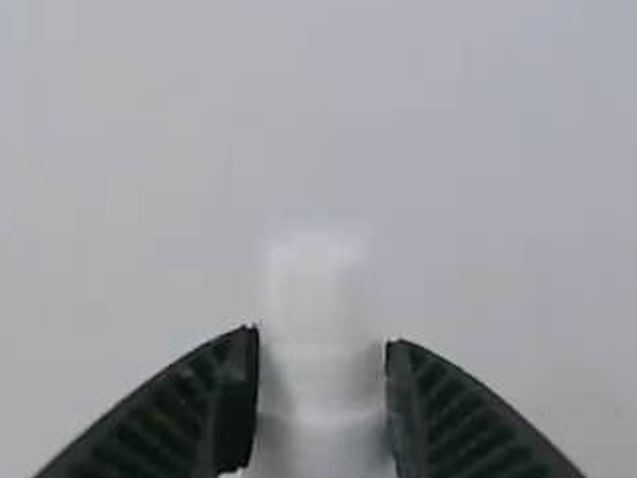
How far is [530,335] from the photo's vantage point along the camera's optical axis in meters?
0.35

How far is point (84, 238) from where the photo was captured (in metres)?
0.37

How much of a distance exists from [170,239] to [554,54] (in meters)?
0.17

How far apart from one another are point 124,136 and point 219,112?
0.04m

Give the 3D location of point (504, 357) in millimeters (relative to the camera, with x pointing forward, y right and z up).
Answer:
(360, 75, -47)

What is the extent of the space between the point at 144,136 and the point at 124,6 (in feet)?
0.16

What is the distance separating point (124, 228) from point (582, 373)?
0.19m

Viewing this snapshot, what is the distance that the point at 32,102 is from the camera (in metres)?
0.35

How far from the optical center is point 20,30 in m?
0.34

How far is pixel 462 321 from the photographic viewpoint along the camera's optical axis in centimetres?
35.6

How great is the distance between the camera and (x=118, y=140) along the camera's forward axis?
352 millimetres

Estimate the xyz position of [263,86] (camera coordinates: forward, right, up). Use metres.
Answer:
(0.338, -0.021, 0.057)

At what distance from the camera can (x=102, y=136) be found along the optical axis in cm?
35.3

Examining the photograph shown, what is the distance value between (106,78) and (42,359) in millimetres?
124

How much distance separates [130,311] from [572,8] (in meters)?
0.21

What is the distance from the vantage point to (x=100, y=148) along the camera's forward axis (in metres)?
0.35

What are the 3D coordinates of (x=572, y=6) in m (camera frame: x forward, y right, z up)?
(0.313, 0.091, 0.083)

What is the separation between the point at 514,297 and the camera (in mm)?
350
